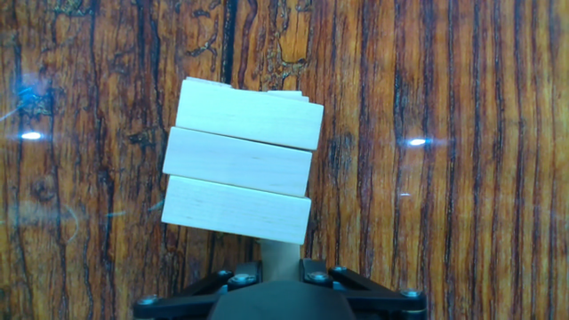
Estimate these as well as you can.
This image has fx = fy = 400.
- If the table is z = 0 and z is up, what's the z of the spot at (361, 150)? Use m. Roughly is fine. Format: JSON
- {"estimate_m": 0.00}
